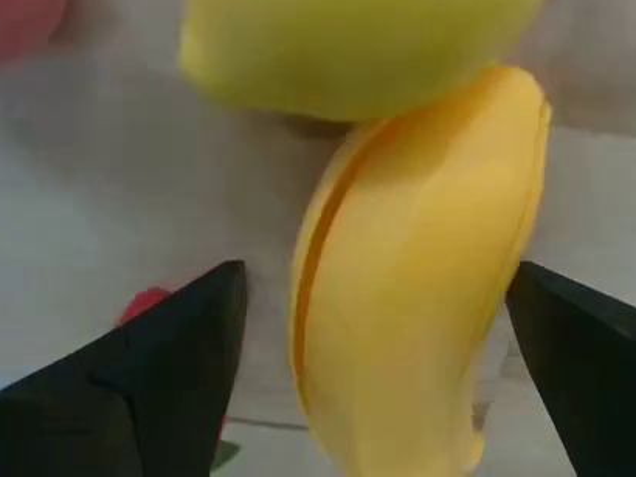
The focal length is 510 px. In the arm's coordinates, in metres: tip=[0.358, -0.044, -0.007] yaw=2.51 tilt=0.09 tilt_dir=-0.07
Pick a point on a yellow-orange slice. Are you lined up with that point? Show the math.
Yellow-orange slice: at (410, 305)
Where the gripper would land: (392, 284)
Gap right in the picture ~ 0.002 m
Gap up in the picture ~ 0.015 m, ignoring height (the point only appears below the landing spot because of the viewpoint)
Picture right, in the arm's axes = (cos(yaw), sin(yaw)) = (cos(2.51), sin(2.51)) = (-0.807, 0.590)
Picture up, in the arm's axes = (-sin(yaw), cos(yaw)) = (-0.590, -0.807)
Move = gap right * picture right + gap up * picture up = 0.002 * (-0.807, 0.590) + 0.015 * (-0.590, -0.807) = (-0.010, -0.011) m
Goal = tip + move = (0.358, -0.044) + (-0.010, -0.011) = (0.348, -0.055) m
Length of the move = sqrt((-0.010)**2 + (-0.011)**2) = 0.015 m
Lined up (within 0.02 m)? 0.015 < 0.02, so yes
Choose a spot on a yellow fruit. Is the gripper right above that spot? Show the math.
Yellow fruit: at (362, 13)
Where the gripper would land: (392, 284)
Gap right in the picture ~ -0.006 m
Gap up in the picture ~ 0.057 m
Picture right, in the arm's axes = (cos(yaw), sin(yaw)) = (cos(2.51), sin(2.51)) = (-0.807, 0.590)
Picture up, in the arm's axes = (-sin(yaw), cos(yaw)) = (-0.590, -0.807)
Move = gap right * picture right + gap up * picture up = -0.006 * (-0.807, 0.590) + 0.057 * (-0.590, -0.807) = (-0.029, -0.050) m
Goal = tip + move = (0.358, -0.044) + (-0.029, -0.050) = (0.329, -0.094) m
Length of the move = sqrt((-0.029)**2 + (-0.050)**2) = 0.058 m
Lined up (within 0.02 m)? 0.058 >= 0.02, so no
